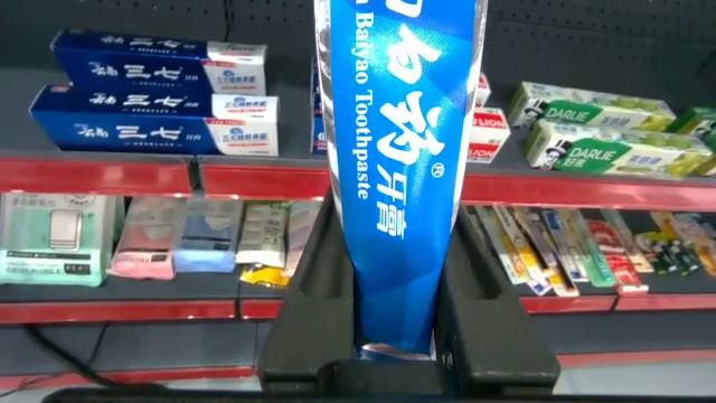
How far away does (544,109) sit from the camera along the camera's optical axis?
493 mm

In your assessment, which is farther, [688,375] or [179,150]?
[688,375]

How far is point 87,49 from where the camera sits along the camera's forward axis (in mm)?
418

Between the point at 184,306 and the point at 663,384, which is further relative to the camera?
the point at 663,384

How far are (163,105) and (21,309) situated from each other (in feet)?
2.021

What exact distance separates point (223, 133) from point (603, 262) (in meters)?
0.914

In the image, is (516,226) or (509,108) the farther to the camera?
(516,226)

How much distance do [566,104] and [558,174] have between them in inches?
4.01

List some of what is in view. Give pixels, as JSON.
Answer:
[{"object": "bright blue toothpaste box", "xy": [398, 123]}]

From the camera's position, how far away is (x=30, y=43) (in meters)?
0.505

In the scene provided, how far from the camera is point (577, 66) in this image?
67.7cm

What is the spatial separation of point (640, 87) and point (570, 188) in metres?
0.348

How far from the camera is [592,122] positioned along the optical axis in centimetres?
51.6

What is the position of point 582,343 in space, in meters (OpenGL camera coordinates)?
(0.713, -0.430, -1.148)

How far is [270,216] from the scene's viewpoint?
830mm

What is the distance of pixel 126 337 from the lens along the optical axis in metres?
1.067

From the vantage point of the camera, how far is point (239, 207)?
32.55 inches

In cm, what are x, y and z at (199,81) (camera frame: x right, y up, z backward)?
(-18.9, 15.3, -45.4)
